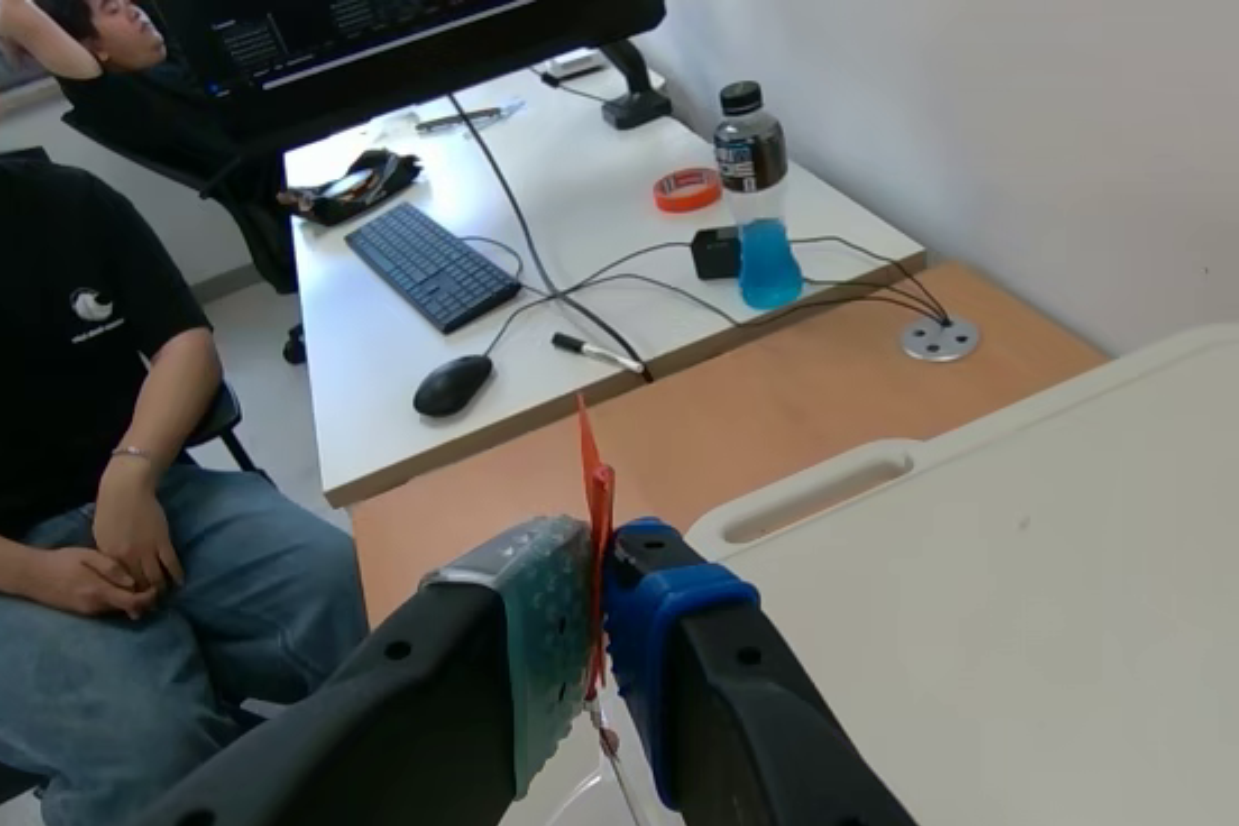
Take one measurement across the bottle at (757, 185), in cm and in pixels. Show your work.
Real size ~ 22.5 cm
Endpoints: (739, 84), (780, 305)
Size in pixels = sqrt((780 - 739)**2 + (305 - 84)**2) = 225 px
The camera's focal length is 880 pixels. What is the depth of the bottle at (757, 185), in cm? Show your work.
Depth = focal length * real size / size in pixels = 880 * 22.5 / 225 = 88.0 cm
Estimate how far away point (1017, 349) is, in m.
0.825
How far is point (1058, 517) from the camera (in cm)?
39.0
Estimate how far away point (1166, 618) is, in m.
0.343
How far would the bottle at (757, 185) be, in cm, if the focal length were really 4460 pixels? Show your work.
Depth = focal length * real size / size in pixels = 4460 * 22.5 / 225 = 446.0 cm
